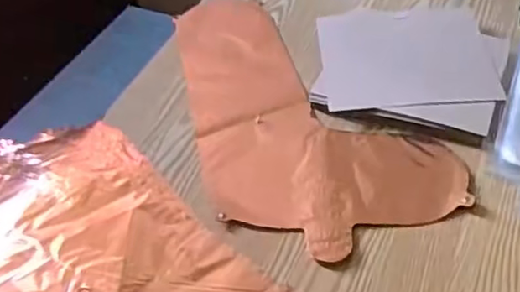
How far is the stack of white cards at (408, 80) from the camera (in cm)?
71.2
